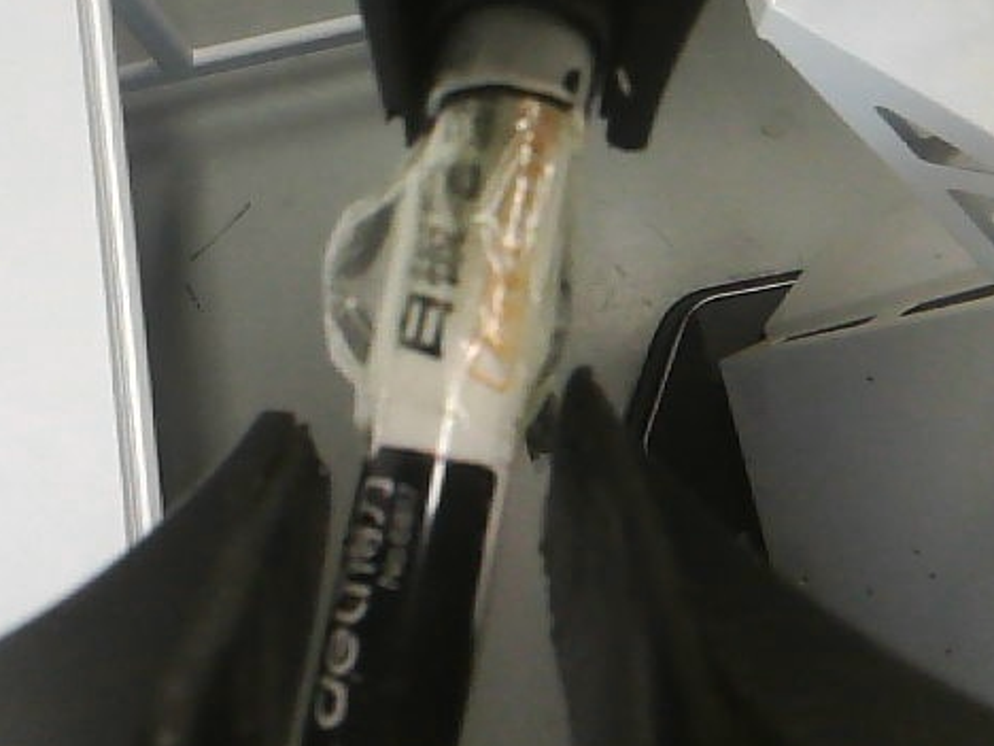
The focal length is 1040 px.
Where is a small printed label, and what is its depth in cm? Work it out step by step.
Pixel: (389, 693)
Edge pixels: (332, 607), (473, 632)
Apparent span = sqrt((473 - 332)^2 + (632 - 607)^2) = 143 px
Physical span ≈ 1.3 cm
Depth = focal length * physical span / apparent span = 1040 * 1.3 / 143 = 9.5 cm
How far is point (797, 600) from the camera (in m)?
0.08
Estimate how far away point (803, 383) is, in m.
0.75
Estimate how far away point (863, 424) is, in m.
0.68
